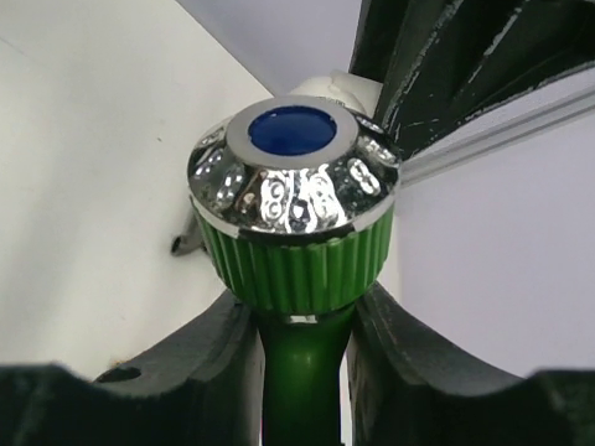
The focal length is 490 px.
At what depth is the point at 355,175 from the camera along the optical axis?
84 mm

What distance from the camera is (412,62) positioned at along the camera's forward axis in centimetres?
15.1

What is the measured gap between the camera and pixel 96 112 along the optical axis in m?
0.42

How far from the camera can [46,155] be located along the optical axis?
371 mm

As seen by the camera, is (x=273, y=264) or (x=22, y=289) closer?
(x=273, y=264)

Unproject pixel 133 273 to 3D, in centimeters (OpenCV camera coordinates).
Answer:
(-13.4, 4.1, 39.7)

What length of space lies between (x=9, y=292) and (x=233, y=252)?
0.975 feet

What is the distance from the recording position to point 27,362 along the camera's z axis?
31.3 centimetres

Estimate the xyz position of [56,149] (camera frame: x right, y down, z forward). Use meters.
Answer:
(-0.187, -0.057, 0.379)

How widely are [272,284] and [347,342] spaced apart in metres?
0.04

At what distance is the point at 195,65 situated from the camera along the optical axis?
545 millimetres

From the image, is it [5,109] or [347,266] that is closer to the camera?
[347,266]

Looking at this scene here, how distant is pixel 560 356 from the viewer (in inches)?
22.76

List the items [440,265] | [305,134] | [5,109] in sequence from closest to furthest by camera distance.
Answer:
[305,134]
[5,109]
[440,265]

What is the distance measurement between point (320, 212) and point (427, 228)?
759mm

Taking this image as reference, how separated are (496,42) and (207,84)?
0.45 meters

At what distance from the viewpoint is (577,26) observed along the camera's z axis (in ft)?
0.51

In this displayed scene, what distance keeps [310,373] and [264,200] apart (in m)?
0.05

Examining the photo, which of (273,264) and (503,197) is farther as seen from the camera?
(503,197)

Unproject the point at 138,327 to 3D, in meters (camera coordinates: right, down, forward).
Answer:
(-0.126, 0.083, 0.386)

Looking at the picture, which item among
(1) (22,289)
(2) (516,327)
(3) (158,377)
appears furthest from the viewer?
(2) (516,327)

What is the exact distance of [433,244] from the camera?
30.80 inches

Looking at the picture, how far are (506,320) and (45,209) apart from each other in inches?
22.34
